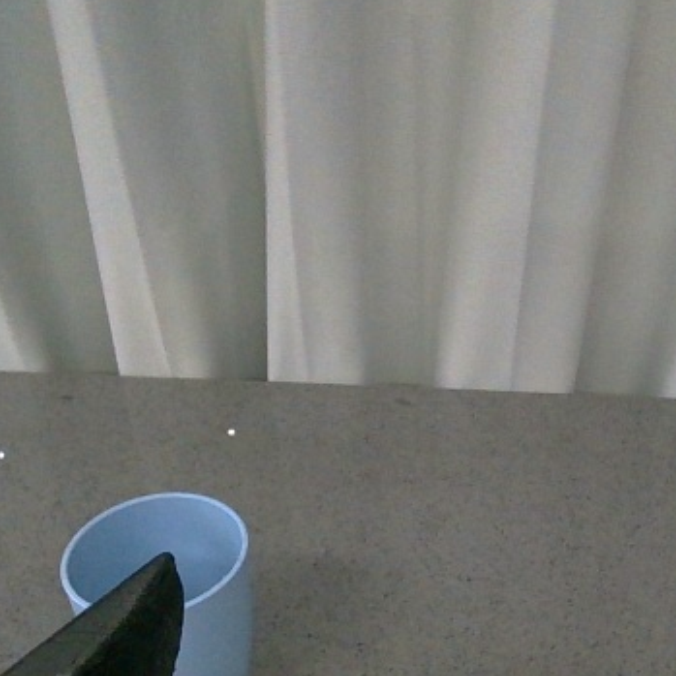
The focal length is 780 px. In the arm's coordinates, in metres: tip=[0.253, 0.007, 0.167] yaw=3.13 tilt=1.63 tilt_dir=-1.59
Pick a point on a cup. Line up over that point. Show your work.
Cup: pixel (190, 525)
Spot straight below the gripper: below the picture
Error right in the picture ≈ -0.116 m
Error up in the picture ≈ 0.228 m
Picture right, in the arm's axes = (cos(yaw), sin(yaw)) = (cos(3.13), sin(3.13)) = (-1.000, 0.012)
Picture up, in the arm's axes = (-sin(yaw), cos(yaw)) = (-0.012, -1.000)
Move = error right * picture right + error up * picture up = -0.116 * (-1.000, 0.012) + 0.228 * (-0.012, -1.000) = (0.113, -0.229) m
New position = tip + move = (0.253, 0.007) + (0.113, -0.229) = (0.366, -0.222) m
Distance to move = sqrt(0.113^2 + (-0.229)^2) = 0.255 m
Lined up to begin with (within 0.02 m)? 0.255 >= 0.02, so no
